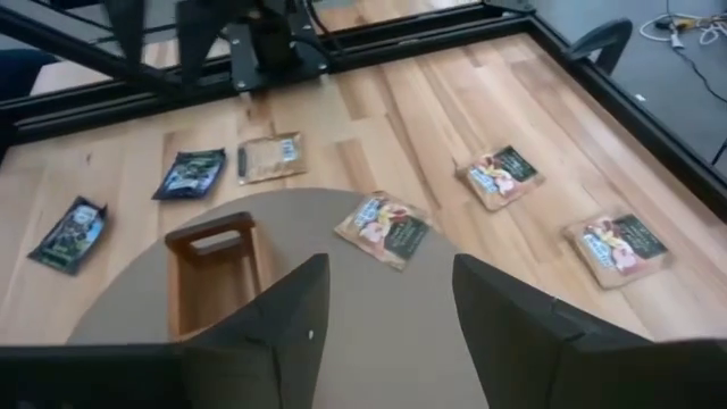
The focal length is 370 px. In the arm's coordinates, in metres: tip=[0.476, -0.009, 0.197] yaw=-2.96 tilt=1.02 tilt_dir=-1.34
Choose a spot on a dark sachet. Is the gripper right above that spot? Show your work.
Dark sachet: pixel (61, 250)
Where the gripper would land: (396, 400)
Error right in the image ≈ -0.324 m
Error up in the image ≈ 0.133 m
Image right, in the arm's axes = (cos(yaw), sin(yaw)) = (cos(-2.96), sin(-2.96)) = (-0.984, -0.181)
Image up, in the arm's axes = (-sin(yaw), cos(yaw)) = (0.181, -0.984)
Move = error right · image right + error up · image up = -0.324 · (-0.984, -0.181) + 0.133 · (0.181, -0.984) = (0.343, -0.072) m
Target = tip + move = (0.476, -0.009) + (0.343, -0.072) = (0.819, -0.081) m
Distance to move = √(0.343² + (-0.072)²) = 0.350 m
Lined up (within 0.02 m)? 0.350 ≥ 0.02, so no
